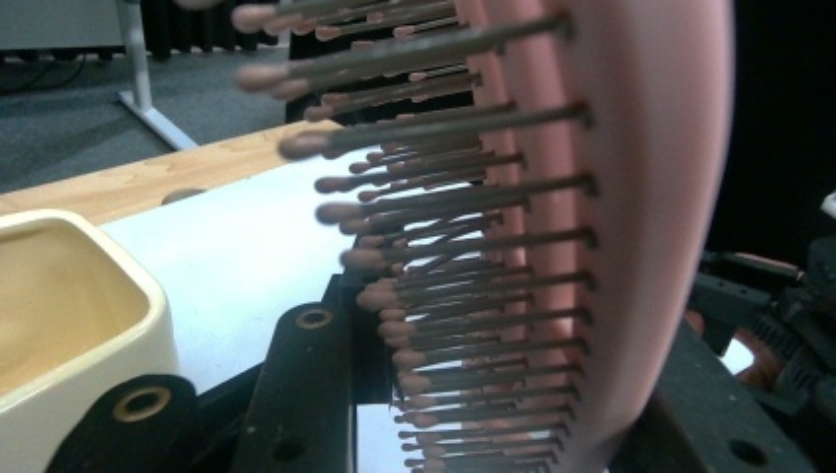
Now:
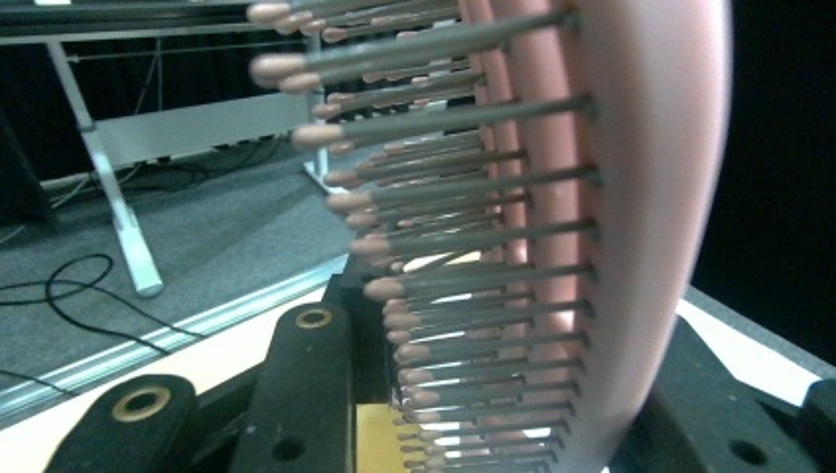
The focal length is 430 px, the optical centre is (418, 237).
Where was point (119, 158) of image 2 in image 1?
out of view
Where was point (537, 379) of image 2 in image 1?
moved
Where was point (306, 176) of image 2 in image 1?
[123, 108]
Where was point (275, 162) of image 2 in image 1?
[78, 88]
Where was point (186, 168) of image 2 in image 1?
out of view
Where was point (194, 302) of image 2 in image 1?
out of view
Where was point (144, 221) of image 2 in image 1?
out of view
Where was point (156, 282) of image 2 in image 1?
out of view
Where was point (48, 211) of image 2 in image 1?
out of view
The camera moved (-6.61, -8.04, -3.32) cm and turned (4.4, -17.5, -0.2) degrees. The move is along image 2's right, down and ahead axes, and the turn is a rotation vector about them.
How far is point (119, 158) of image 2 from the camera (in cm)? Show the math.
Match in image 1: out of view, so can't triangulate
Depth by eye ≈ 139.4 cm
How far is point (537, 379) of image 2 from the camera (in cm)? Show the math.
Match in image 1: it moved, so can't triangulate
Depth by eye ≈ 6.8 cm
